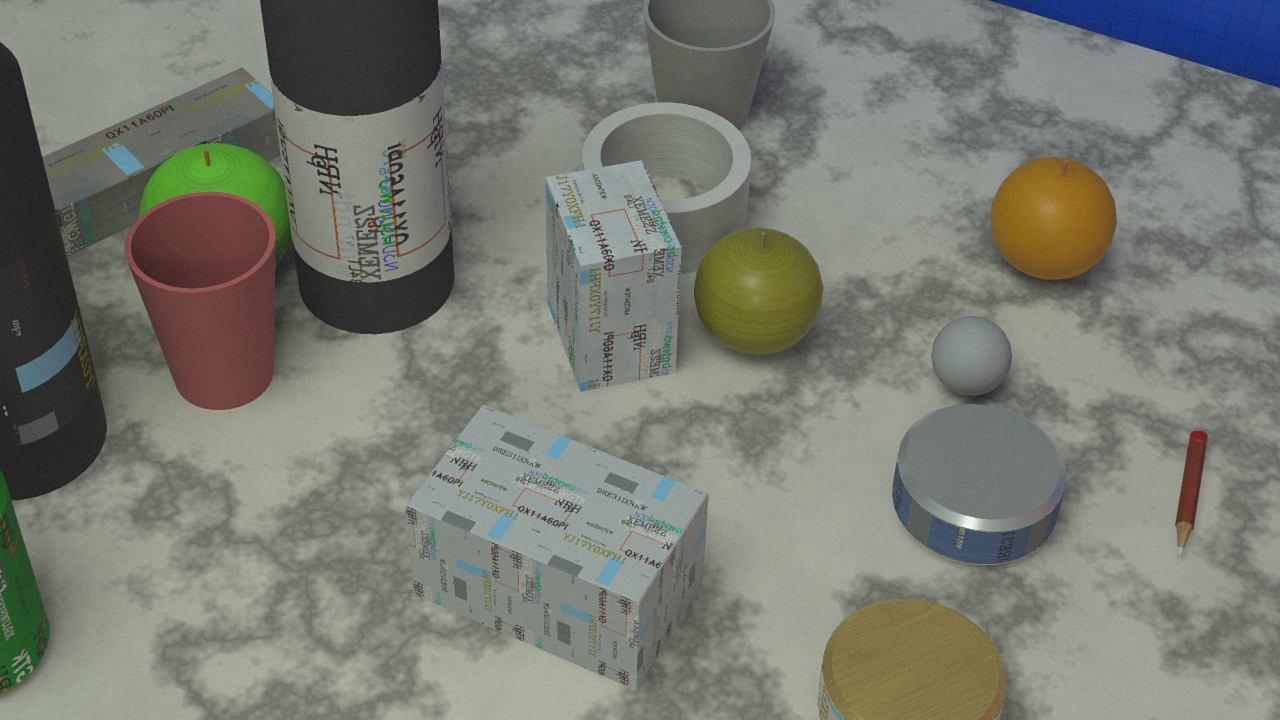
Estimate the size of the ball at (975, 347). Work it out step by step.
Physical span ≈ 4.2 cm
Edges: (954, 391), (989, 320)
Span in the image = sqrt((989 - 954)^2 + (391 - 320)^2) = 79 px
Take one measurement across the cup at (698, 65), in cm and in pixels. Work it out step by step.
Physical span ≈ 6.5 cm
Edges: (651, 65), (761, 65)
Span in the image = 761 - 651 = 110 px
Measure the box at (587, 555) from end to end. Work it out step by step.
Physical span ≈ 14.3 cm
Edges: (421, 484), (690, 599)
Span in the image = sqrt((690 - 421)^2 + (599 - 484)^2) = 293 px
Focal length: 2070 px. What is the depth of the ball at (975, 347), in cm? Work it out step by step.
Depth = focal length * physical span / span in the image = 2070 * 4.2 / 79 = 110.1 cm
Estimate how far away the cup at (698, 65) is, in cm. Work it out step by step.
Depth = focal length * physical span / span in the image = 2070 * 6.5 / 110 = 122.3 cm
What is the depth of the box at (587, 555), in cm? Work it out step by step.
Depth = focal length * physical span / span in the image = 2070 * 14.3 / 293 = 101.0 cm
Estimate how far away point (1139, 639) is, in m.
1.01
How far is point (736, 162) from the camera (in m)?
1.18
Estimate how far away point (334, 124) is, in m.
1.04
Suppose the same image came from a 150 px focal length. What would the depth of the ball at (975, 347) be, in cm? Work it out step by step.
Depth = focal length * physical span / span in the image = 150 * 4.2 / 79 = 8.0 cm
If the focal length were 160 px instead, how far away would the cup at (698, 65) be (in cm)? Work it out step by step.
Depth = focal length * physical span / span in the image = 160 * 6.5 / 110 = 9.5 cm
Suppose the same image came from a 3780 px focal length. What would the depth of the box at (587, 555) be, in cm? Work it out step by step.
Depth = focal length * physical span / span in the image = 3780 * 14.3 / 293 = 184.5 cm
